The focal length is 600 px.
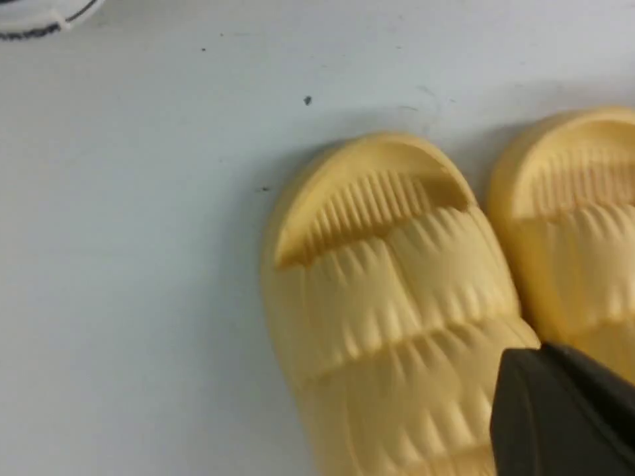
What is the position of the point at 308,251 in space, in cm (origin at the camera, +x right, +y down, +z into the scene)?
(-0.4, 0.6, 25.1)

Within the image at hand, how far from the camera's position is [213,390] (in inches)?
10.76

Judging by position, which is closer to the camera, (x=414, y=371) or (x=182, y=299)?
(x=414, y=371)

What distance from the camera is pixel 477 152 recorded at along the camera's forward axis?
286 millimetres

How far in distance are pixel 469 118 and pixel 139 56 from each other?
15.8 cm

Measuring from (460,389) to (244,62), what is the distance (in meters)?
0.175

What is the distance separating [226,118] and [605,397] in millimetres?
219

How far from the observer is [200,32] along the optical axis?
0.922 ft

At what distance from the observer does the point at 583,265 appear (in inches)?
9.24

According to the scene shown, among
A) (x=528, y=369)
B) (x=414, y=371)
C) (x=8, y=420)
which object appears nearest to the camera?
(x=528, y=369)

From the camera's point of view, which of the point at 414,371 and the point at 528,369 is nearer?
the point at 528,369

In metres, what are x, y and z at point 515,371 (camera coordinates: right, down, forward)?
(0.035, 0.024, 0.106)

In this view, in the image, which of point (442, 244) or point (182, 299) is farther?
point (182, 299)

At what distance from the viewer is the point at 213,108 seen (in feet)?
0.919

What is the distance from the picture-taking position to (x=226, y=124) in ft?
0.920

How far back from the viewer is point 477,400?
213 millimetres

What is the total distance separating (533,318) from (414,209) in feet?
0.218

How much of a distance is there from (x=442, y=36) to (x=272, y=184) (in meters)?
0.107

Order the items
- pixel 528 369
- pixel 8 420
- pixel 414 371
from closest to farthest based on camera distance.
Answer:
1. pixel 528 369
2. pixel 414 371
3. pixel 8 420

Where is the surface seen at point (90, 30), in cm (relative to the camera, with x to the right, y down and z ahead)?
(-10.6, -9.7, 27.9)

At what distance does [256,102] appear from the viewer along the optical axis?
0.923 feet

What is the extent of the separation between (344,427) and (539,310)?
0.093 metres

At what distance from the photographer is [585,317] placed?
231 mm
